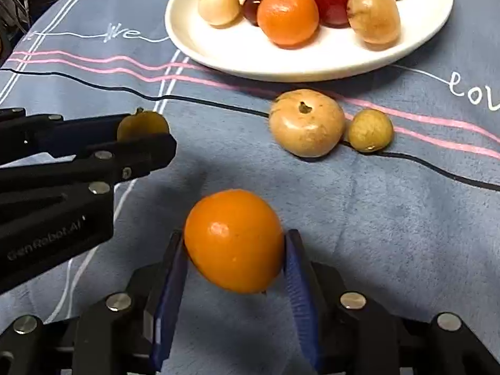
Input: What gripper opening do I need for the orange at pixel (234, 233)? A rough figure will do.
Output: 34 mm
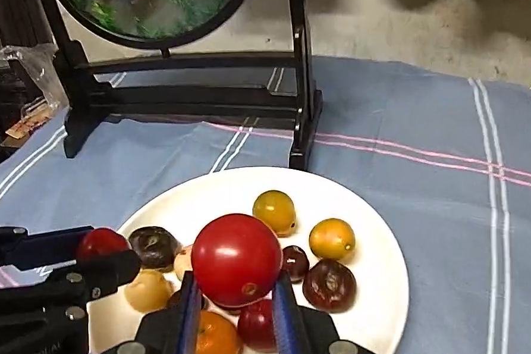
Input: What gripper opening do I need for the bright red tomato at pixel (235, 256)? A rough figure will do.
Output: 29 mm
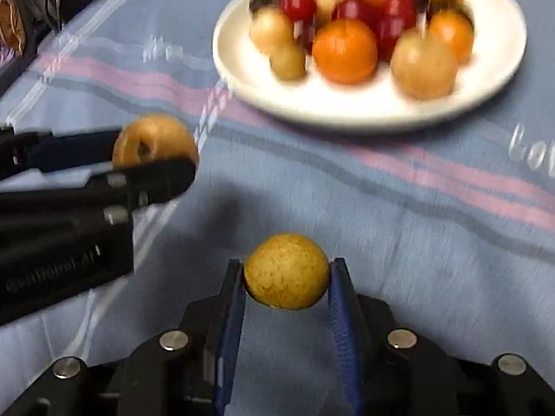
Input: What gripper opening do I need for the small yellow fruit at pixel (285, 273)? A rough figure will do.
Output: 27 mm
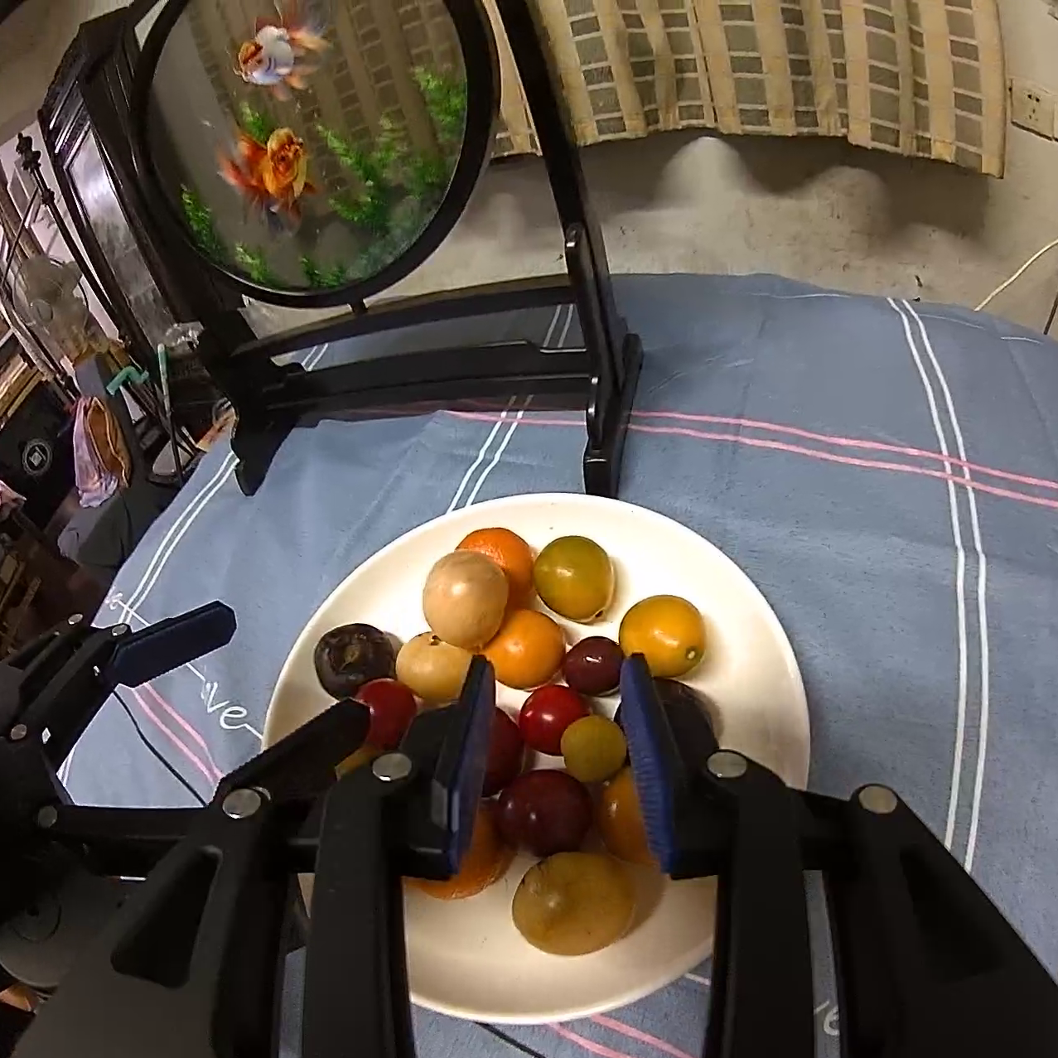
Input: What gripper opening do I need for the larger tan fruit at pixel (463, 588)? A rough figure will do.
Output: 37 mm
